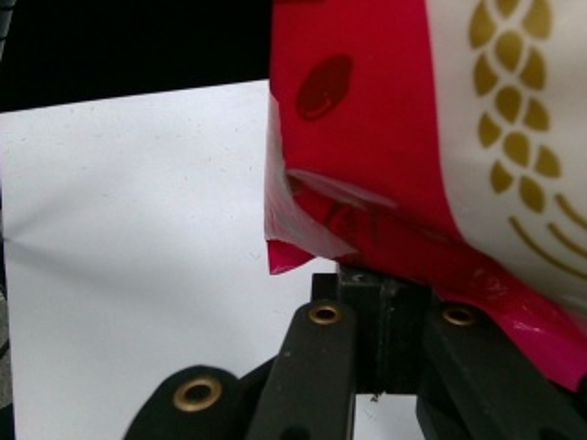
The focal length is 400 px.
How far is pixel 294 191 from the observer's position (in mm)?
77

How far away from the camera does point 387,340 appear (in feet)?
0.261

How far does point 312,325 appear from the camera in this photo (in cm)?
7.1

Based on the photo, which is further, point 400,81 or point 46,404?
point 46,404

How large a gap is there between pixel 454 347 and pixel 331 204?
0.107 feet

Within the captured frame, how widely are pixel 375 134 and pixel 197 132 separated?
11.48 inches

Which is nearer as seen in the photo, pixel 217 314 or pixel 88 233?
pixel 217 314

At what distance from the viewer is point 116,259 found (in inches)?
8.84

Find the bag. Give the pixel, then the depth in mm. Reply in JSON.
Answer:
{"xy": [534, 138], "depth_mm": 48}

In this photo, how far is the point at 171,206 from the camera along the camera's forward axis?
259 millimetres

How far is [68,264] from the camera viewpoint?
0.728 ft

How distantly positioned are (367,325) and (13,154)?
0.313m

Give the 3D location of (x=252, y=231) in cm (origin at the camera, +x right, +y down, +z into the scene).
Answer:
(-2.4, 0.7, 24.2)

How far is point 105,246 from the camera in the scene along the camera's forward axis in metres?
0.232

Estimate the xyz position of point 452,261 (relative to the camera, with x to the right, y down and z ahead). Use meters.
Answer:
(0.029, 0.008, 0.071)

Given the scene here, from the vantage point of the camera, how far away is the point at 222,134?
1.083ft

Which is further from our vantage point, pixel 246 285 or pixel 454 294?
pixel 246 285
